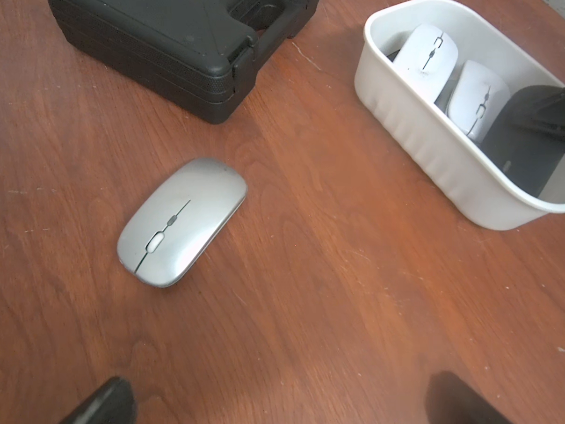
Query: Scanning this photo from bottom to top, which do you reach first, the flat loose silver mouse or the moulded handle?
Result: The flat loose silver mouse
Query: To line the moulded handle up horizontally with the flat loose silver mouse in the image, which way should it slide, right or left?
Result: Left
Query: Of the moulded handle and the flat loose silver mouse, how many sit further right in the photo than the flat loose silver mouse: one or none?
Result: One
